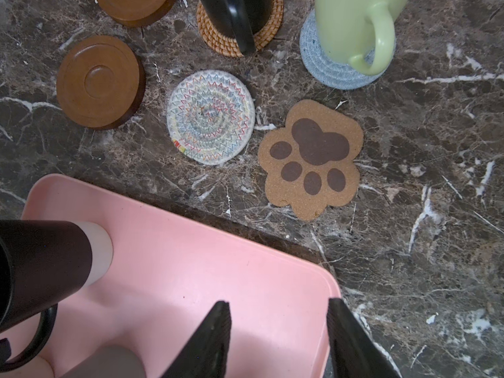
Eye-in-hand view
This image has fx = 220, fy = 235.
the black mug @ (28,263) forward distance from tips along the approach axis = 7.1 cm.
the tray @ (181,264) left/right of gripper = Left.
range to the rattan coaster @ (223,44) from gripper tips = 28.1 cm.
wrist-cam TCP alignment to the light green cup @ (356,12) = 6.2 cm right; 12.1 cm up.
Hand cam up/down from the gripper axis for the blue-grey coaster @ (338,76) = Up.
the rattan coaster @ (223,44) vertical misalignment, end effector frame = 10.8 cm up.
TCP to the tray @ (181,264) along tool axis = 13.0 cm.
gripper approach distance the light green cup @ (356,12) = 14.7 cm.
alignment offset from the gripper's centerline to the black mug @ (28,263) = 19.6 cm left; 4.3 cm down.
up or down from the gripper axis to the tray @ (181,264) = Down.
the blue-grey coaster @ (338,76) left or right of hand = Right.
